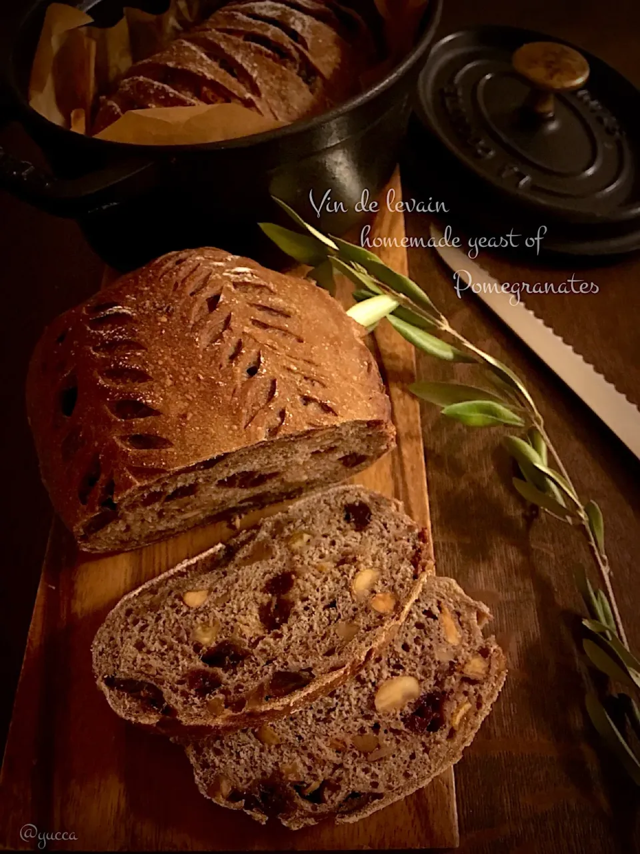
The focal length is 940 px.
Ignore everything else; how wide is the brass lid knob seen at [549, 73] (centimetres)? 3.2 centimetres
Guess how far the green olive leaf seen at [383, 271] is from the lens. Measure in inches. 13.8 inches
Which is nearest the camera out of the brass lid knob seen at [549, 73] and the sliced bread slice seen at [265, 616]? the sliced bread slice
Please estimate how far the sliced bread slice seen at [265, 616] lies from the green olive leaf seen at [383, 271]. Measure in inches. 5.2 inches
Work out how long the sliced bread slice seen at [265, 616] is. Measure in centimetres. 11.8 centimetres
